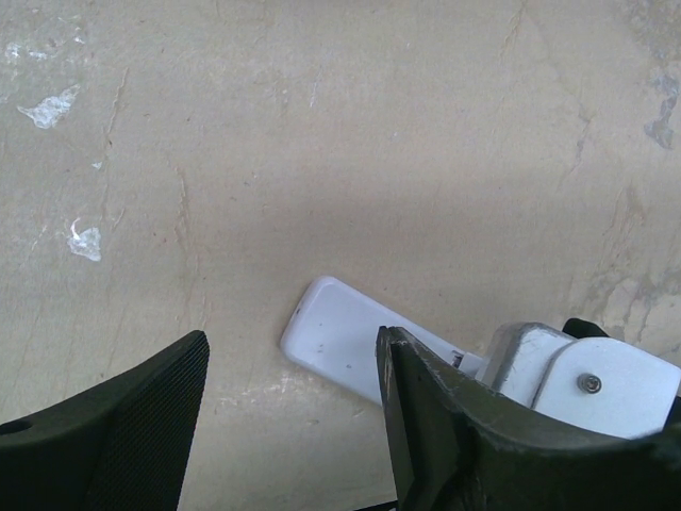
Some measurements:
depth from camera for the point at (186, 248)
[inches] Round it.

10 in.

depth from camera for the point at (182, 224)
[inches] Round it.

10 in.

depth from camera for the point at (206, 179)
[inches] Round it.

10 in.

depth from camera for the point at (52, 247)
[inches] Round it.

9 in.

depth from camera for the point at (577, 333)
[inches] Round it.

7 in.

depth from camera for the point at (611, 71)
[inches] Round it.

14 in.

